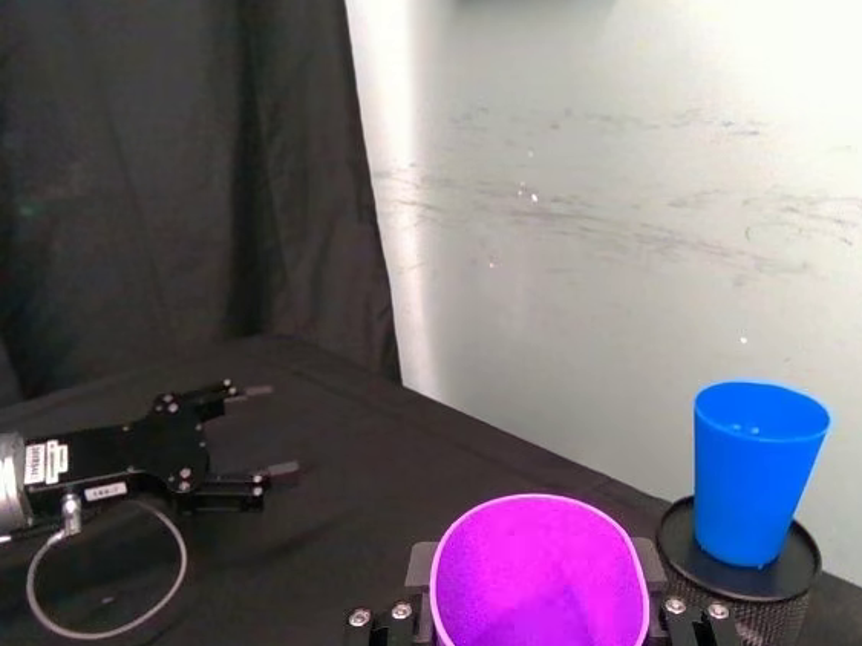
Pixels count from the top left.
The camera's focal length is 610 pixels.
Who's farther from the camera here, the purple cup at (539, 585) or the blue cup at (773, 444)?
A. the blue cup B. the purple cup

A. the blue cup

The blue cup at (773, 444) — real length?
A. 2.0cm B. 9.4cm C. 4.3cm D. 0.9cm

B. 9.4cm

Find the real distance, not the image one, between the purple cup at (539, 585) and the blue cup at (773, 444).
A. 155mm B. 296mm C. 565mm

A. 155mm

